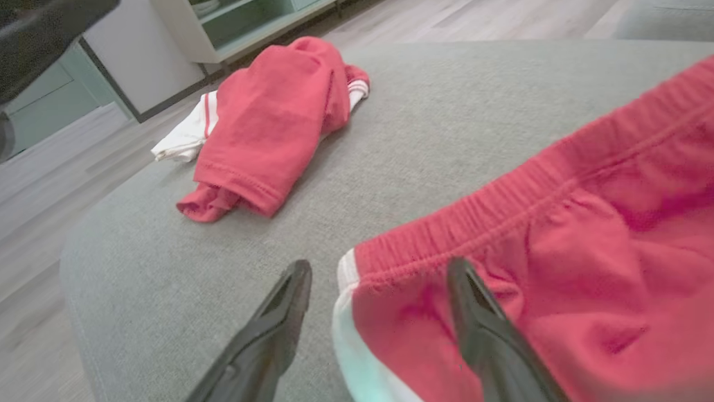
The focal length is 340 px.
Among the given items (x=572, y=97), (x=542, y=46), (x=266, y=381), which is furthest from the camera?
(x=542, y=46)

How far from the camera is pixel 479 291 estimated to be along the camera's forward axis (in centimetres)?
8.7

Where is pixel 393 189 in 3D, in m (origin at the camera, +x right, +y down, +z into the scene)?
(0.022, -0.007, 0.208)

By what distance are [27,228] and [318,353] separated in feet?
6.116

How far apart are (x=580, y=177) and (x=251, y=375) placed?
0.398ft

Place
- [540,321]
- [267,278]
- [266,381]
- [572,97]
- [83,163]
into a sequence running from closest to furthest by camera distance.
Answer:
[266,381] → [540,321] → [267,278] → [572,97] → [83,163]

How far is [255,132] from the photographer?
25.2 centimetres

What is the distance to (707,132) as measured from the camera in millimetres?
105

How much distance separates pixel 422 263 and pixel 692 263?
0.084 m

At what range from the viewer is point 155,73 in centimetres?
196.3

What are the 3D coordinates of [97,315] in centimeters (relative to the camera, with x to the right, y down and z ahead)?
(-19.0, 8.3, 24.6)

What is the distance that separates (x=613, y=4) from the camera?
4.269ft

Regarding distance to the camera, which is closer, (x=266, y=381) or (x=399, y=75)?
(x=266, y=381)

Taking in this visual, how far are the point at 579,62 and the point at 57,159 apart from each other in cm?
260.3

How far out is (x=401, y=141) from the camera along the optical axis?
0.808 feet

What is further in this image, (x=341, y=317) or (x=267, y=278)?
(x=267, y=278)

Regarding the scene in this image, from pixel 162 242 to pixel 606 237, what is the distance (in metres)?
0.289

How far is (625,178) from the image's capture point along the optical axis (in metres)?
0.115

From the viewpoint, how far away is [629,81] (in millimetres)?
218

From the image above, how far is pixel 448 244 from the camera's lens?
4.49 inches

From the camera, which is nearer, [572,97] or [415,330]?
[415,330]

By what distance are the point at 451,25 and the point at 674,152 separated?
5.754 ft

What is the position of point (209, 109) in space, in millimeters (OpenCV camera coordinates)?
(-158, -97, 387)
